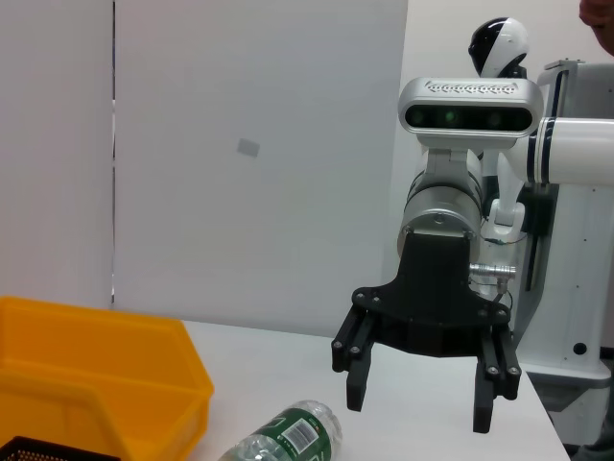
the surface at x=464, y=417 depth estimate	63.0 cm
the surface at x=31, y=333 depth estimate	54.9 cm
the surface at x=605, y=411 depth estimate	197.3 cm
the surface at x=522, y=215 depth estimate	183.5 cm
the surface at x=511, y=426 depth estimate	61.8 cm
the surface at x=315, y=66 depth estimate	79.2 cm
